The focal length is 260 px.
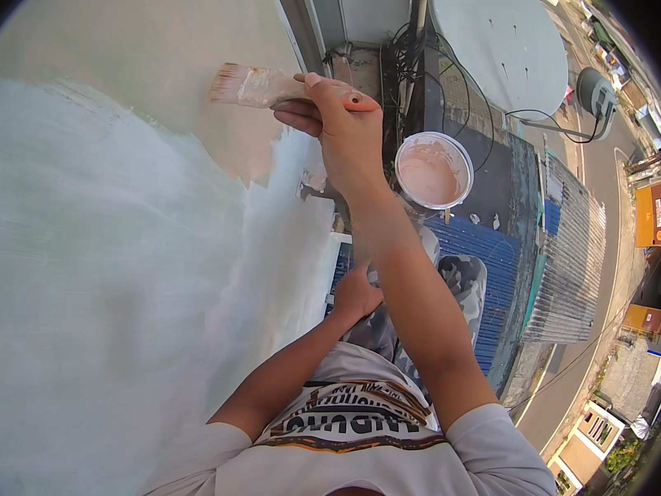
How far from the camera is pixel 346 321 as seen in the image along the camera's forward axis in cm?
45.0

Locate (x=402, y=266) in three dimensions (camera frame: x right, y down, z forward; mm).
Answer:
(74, 18, 252)

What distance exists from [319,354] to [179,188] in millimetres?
342

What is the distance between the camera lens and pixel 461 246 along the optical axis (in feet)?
7.709

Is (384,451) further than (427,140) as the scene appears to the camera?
No

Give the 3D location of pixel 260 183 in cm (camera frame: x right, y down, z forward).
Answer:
(-13.5, -12.8, 47.8)

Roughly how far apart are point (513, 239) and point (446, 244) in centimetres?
93.7

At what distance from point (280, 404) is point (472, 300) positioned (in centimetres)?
46.1

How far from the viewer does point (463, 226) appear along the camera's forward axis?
2315 millimetres

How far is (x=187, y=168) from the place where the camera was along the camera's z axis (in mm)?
251

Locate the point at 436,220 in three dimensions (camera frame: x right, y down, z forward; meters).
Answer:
(1.079, -0.288, 2.429)

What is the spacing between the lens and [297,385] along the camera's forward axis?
38.4 centimetres

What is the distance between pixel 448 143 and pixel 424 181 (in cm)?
12.4

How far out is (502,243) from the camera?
2.342m

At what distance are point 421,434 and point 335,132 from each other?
325mm

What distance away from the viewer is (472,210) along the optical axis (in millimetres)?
2429

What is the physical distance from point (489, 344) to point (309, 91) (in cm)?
299.7

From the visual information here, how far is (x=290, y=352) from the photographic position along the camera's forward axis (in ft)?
1.287

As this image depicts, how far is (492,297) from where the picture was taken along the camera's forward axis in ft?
7.425
